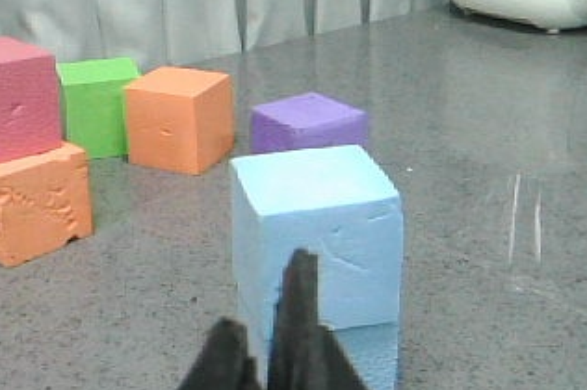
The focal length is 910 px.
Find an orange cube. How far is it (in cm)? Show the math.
Location: (177, 106)
Endpoints: (127, 120), (233, 120)
Apparent size = 233 - 127 = 106 px
Real size ≈ 8.2 cm
Depth = focal length · real size / apparent size = 910 · 8.2 / 106 = 70.4 cm
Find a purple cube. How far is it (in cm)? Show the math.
Location: (309, 119)
Endpoints: (251, 125), (366, 117)
Apparent size = √((366 - 251)² + (125 - 117)²) = 115 px
Real size ≈ 8.0 cm
Depth = focal length · real size / apparent size = 910 · 8.0 / 115 = 63.3 cm
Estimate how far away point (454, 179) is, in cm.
67.2
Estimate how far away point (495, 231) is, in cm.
59.2
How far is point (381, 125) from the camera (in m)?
0.777
